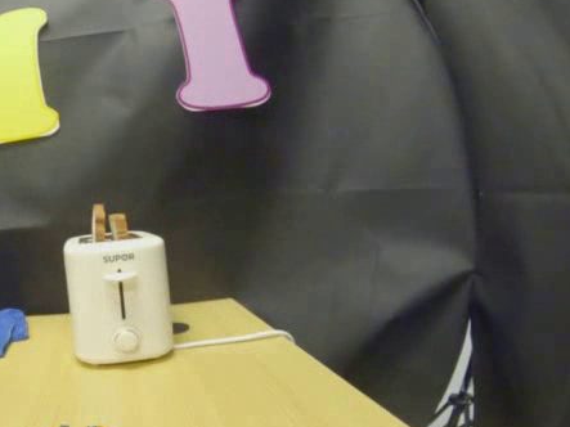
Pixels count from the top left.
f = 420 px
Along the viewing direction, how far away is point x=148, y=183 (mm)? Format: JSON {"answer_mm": 703}
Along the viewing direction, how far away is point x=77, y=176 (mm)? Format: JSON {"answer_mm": 665}
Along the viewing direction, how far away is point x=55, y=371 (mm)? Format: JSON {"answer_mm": 411}
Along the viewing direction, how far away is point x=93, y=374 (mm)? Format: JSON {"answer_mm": 414}
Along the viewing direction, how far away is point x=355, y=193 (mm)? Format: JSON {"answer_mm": 784}
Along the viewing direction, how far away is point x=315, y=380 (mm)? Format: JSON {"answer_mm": 424}
